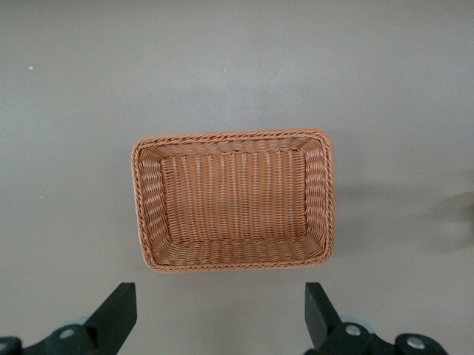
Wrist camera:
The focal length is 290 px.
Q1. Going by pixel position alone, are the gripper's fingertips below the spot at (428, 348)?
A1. no

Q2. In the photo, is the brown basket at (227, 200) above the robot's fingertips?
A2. yes

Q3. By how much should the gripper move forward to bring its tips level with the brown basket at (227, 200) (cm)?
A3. ~38.9 cm

